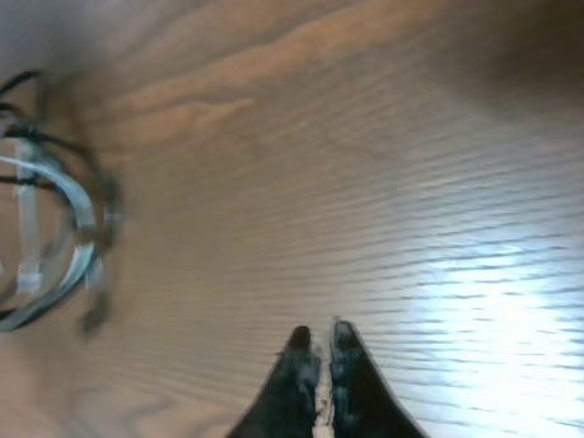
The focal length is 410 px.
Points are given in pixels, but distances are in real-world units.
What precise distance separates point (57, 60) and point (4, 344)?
1.338 ft

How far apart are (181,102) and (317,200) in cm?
9.3

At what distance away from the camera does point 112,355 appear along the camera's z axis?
1.180 feet

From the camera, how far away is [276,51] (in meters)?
0.178

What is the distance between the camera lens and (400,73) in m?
0.151

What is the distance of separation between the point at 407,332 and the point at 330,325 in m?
0.041

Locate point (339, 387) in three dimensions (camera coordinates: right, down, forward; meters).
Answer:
(0.008, 0.029, 0.071)

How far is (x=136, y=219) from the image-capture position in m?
0.276

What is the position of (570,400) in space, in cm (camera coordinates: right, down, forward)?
(10.7, 6.9, 15.2)

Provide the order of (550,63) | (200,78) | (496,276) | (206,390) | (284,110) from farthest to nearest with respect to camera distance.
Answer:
(206,390), (200,78), (284,110), (496,276), (550,63)

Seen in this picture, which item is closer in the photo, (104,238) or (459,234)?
(459,234)

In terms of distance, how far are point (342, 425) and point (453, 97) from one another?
0.121 m

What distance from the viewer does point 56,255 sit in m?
0.359

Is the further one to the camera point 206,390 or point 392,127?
point 206,390

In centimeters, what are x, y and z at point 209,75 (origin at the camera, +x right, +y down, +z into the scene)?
(-4.0, -7.0, 20.4)

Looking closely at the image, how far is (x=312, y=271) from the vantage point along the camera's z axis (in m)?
0.205

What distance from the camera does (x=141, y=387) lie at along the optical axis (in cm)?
34.7

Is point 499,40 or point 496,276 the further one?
point 496,276

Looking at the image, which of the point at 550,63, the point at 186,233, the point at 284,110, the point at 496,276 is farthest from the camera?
the point at 186,233

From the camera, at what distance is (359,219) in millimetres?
180

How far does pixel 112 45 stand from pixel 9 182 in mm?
206

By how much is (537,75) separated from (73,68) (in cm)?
26.1

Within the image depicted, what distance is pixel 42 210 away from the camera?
0.349m
